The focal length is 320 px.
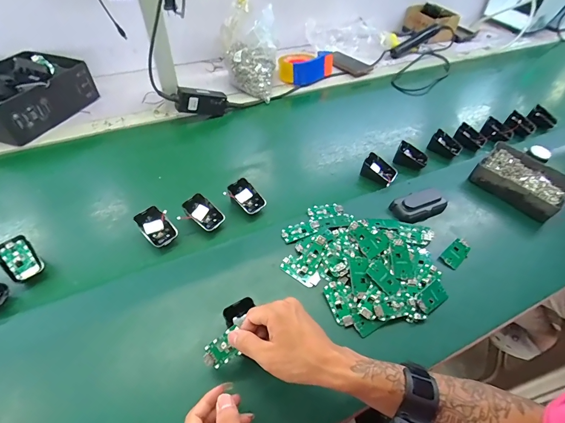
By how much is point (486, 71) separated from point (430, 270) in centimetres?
95.9

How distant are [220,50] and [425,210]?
797 millimetres

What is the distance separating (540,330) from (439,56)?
2.995 ft

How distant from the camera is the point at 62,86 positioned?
2.352 feet

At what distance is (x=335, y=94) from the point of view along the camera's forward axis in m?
0.932

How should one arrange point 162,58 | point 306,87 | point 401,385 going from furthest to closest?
point 306,87 → point 162,58 → point 401,385

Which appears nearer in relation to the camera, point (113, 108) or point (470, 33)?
point (113, 108)

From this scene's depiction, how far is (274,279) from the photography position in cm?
49.6

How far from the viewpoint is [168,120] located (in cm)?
77.1

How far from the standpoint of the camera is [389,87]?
0.946m

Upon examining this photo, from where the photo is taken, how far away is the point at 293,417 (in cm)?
38.9

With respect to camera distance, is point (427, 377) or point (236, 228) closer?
point (427, 377)

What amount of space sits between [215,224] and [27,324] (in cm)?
29.4

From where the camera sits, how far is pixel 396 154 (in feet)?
2.231

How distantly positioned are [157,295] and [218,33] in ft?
2.684

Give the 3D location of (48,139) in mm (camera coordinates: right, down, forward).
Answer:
(-511, -157, 694)

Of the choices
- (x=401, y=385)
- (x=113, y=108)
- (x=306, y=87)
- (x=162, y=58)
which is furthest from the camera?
(x=306, y=87)

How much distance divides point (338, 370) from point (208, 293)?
0.233m

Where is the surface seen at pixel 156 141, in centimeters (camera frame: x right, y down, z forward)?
(-29.2, -16.1, 73.4)

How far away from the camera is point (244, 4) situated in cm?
32.1

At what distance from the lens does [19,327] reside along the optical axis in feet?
1.434

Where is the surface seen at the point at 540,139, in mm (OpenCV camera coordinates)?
(671, -188, 826)
